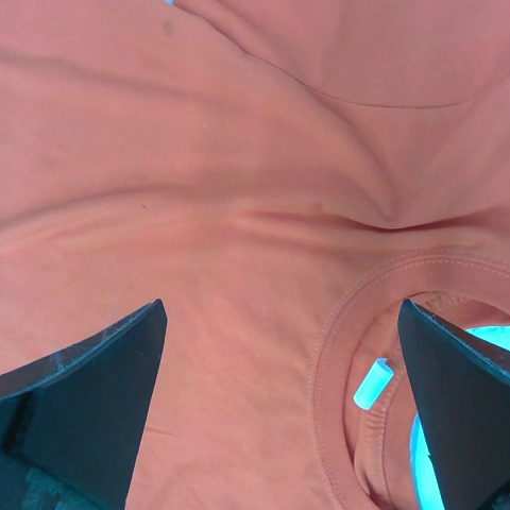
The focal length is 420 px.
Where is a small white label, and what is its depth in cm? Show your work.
Location: (373, 384)
Endpoints: (359, 406), (386, 365)
Size in the image = sqrt((386 - 359)**2 + (406 - 365)**2) = 49 px
True size ~ 2.7 cm
Distance from the camera = focal length * true size / size in the image = 420 * 2.7 / 49 = 23.1 cm
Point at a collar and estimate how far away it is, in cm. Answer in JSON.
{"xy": [357, 320], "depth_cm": 25.0}
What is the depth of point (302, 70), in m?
0.24
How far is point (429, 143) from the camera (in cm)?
22.9
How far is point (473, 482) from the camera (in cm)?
9.2
